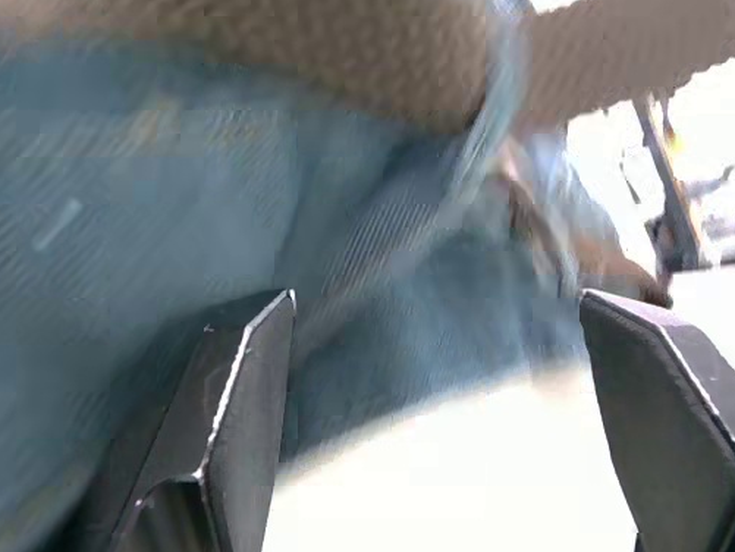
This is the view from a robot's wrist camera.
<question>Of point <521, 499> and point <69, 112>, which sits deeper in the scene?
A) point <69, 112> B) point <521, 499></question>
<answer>B)</answer>
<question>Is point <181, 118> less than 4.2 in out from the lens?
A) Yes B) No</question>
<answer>A)</answer>
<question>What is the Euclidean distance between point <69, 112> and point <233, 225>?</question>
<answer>1.1 in</answer>
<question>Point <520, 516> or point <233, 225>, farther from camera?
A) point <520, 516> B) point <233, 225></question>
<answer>A)</answer>
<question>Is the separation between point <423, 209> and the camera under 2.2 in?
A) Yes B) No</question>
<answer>B)</answer>
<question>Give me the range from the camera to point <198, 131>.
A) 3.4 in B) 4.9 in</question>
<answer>A)</answer>
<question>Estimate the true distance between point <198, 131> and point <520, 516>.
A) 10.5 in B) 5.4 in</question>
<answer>B)</answer>
